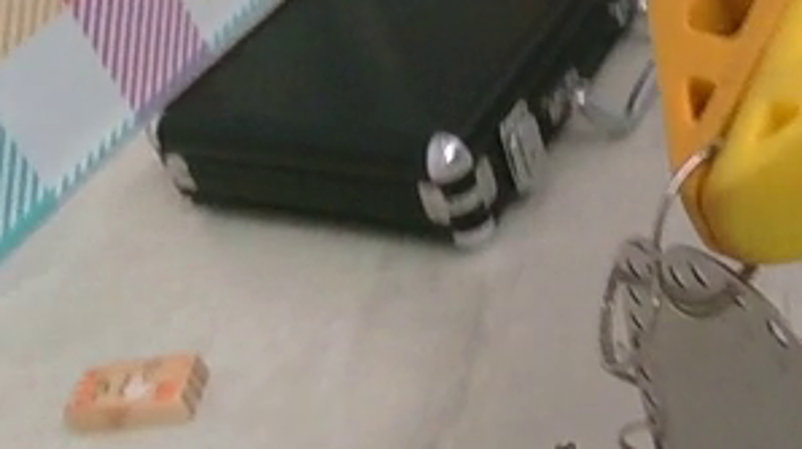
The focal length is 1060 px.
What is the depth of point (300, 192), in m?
0.549
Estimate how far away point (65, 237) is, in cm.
62.8
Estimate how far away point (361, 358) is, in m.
0.489
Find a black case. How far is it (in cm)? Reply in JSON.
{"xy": [399, 98], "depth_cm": 53.6}
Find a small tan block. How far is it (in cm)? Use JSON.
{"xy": [154, 391], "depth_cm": 48.4}
